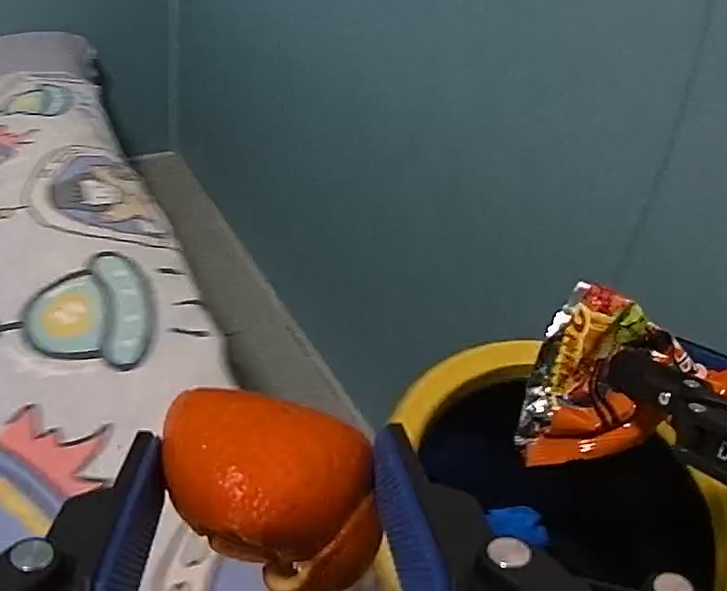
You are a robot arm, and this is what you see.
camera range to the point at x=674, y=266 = 45.5 centimetres.
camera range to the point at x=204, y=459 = 10.2 centimetres.
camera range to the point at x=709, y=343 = 43.5 centimetres.
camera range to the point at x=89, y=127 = 78.0 centimetres.
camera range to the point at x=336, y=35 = 82.5 centimetres.
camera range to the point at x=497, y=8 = 55.1 centimetres.
